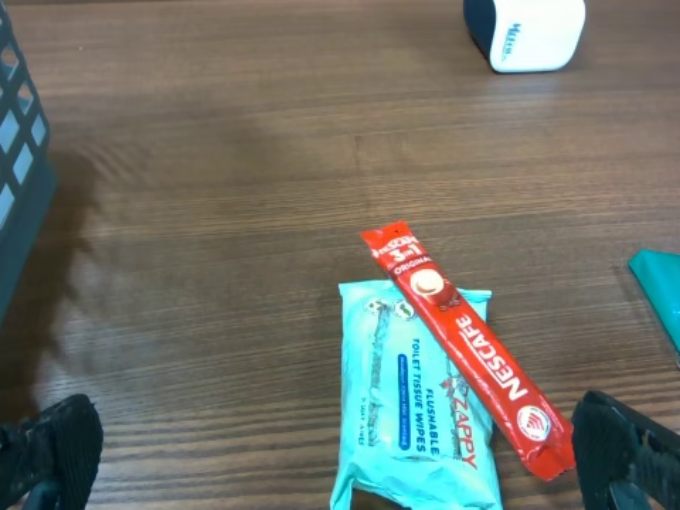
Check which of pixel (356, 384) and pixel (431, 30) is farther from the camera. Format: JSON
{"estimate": "pixel (431, 30)"}
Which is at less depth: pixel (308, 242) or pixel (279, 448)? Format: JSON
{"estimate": "pixel (279, 448)"}
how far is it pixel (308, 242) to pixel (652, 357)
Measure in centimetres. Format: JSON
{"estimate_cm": 21.5}
